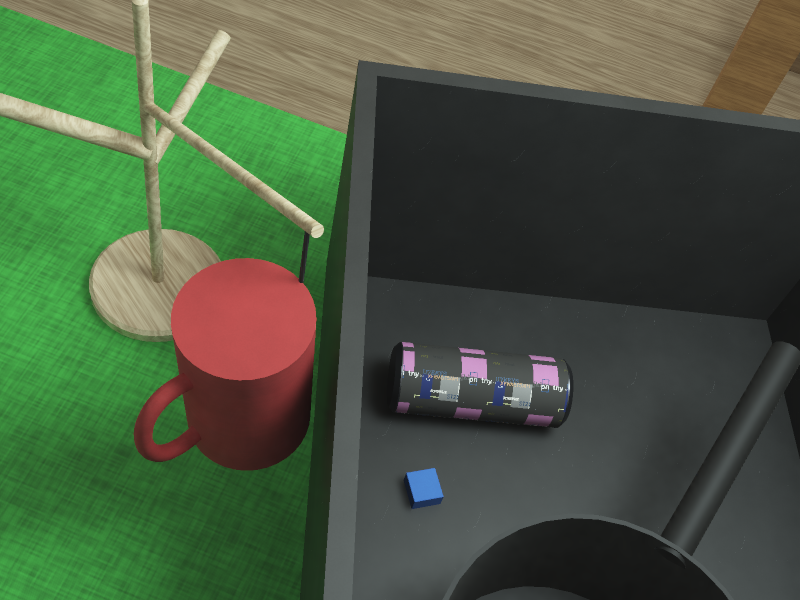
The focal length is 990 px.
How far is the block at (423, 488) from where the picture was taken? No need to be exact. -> I'd say 0.71 m.
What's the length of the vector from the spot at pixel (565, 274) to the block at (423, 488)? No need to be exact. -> About 0.23 m.
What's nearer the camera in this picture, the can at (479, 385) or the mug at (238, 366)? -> The closer one is the mug.
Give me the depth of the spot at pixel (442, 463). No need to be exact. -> I'd estimate 0.74 m.
